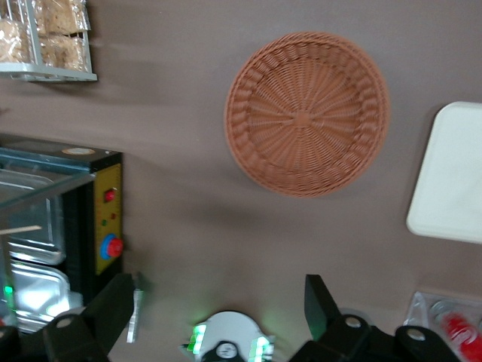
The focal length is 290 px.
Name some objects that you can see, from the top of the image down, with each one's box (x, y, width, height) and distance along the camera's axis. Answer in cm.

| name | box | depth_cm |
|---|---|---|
| bagged bread | [36, 0, 53, 35] | 55.6 |
| brown wicker basket | [225, 32, 164, 165] | 57.1 |
| bagged bread | [48, 35, 39, 37] | 56.8 |
| white cutting board | [407, 102, 75, 142] | 58.7 |
| black toaster oven | [0, 134, 124, 199] | 55.9 |
| clear plastic container | [0, 169, 66, 96] | 61.4 |
| clear plastic container | [12, 262, 70, 71] | 63.9 |
| clear plastic container | [404, 292, 78, 70] | 60.7 |
| red bottle | [432, 302, 50, 60] | 57.4 |

